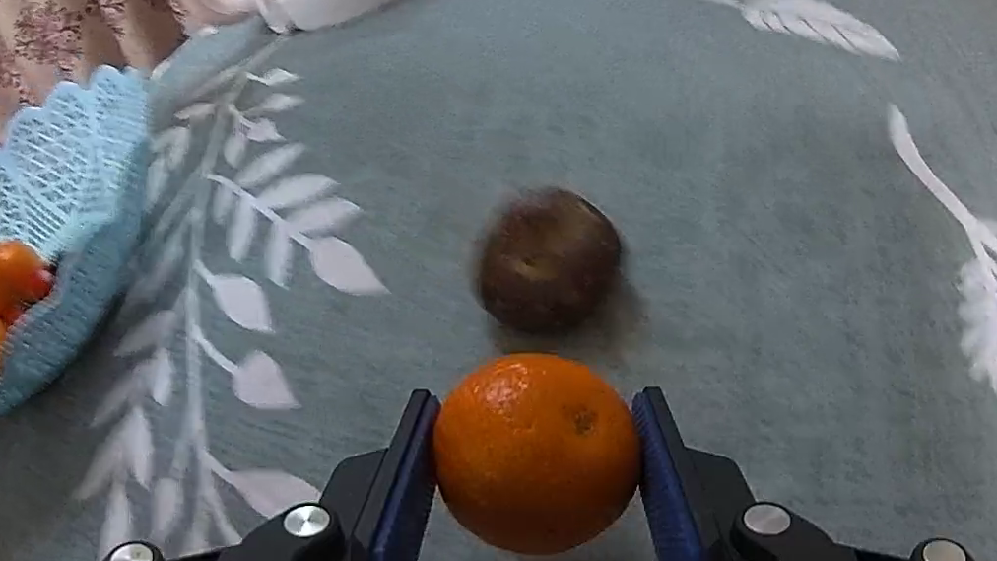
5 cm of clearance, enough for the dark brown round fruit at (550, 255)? yes
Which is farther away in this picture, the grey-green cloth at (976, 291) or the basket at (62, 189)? the basket
